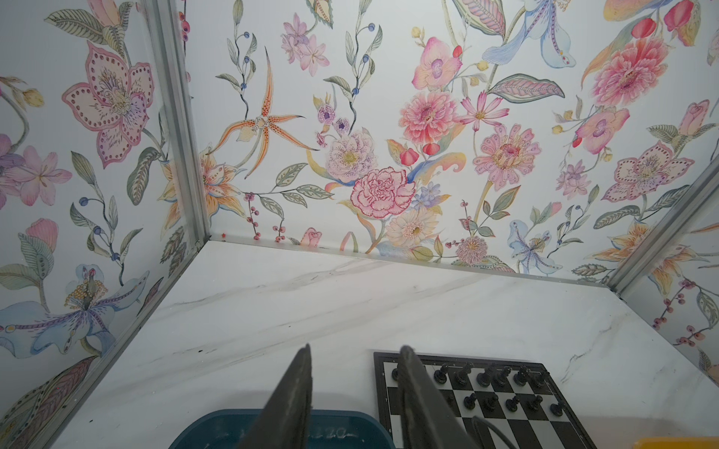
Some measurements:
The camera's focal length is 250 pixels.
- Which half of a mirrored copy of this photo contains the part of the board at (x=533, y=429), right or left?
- left
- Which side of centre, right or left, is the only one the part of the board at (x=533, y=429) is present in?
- right
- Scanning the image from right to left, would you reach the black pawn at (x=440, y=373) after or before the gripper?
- before
